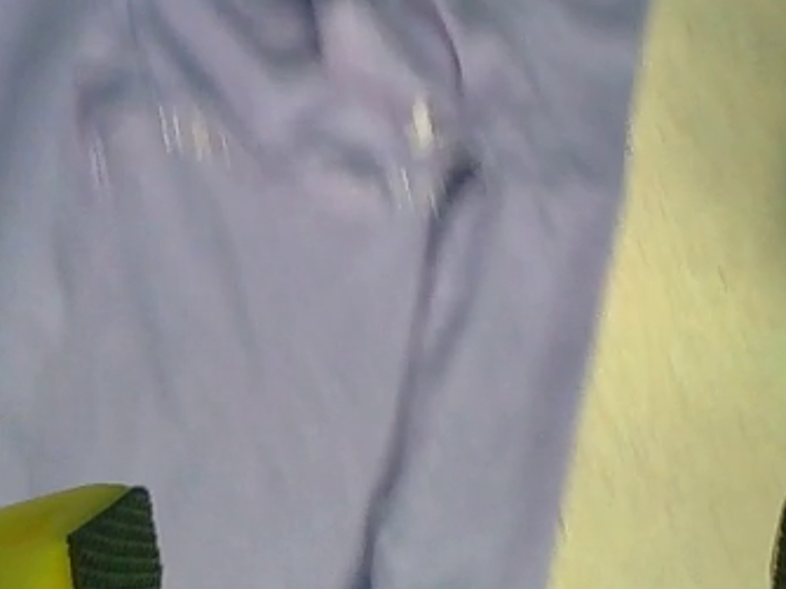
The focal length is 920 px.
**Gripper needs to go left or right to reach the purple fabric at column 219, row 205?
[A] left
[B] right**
[A]

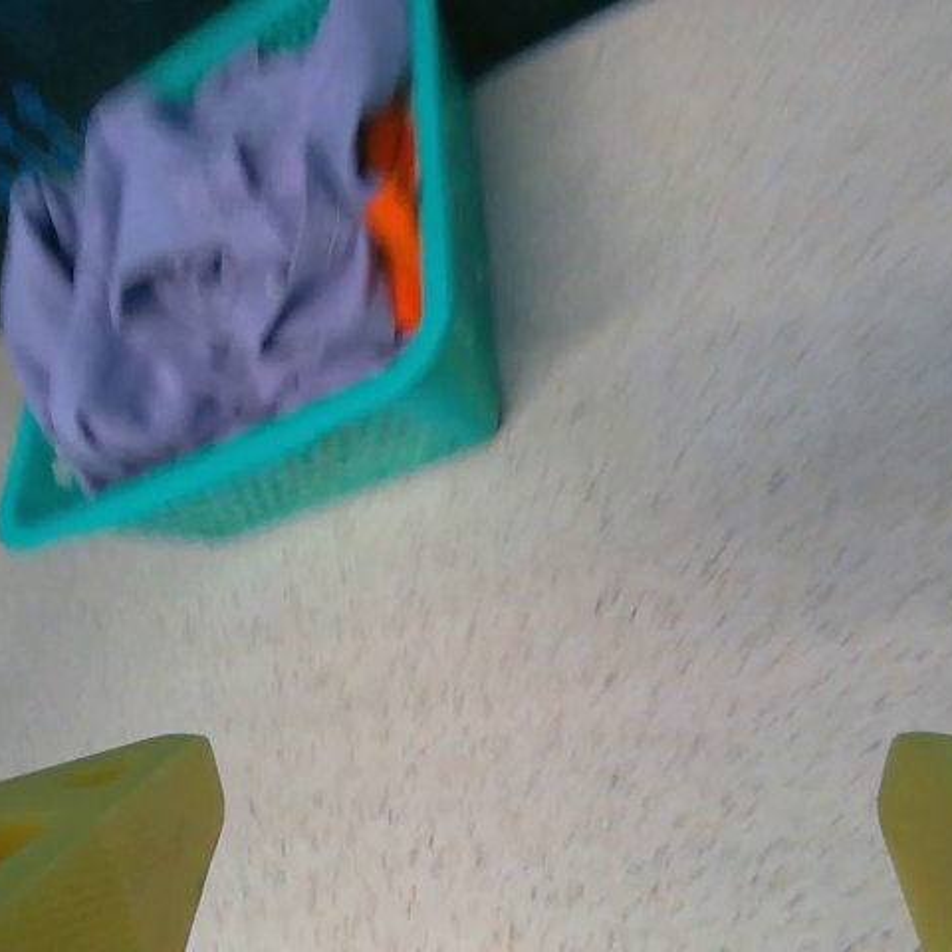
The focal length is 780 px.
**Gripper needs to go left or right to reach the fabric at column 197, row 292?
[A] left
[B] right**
[A]

